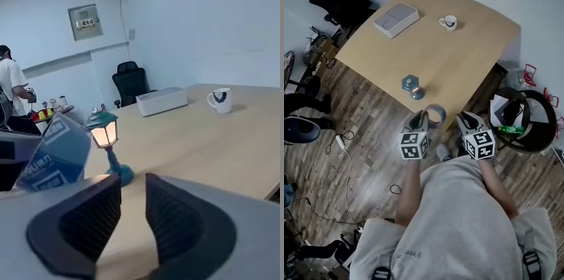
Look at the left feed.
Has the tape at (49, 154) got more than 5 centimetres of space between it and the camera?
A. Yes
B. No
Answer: A. Yes
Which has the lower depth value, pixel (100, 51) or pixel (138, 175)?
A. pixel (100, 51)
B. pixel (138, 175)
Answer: B. pixel (138, 175)
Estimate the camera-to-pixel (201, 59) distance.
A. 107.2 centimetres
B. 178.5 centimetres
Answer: A. 107.2 centimetres
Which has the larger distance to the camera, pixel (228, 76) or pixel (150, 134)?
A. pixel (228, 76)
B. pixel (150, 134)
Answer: A. pixel (228, 76)
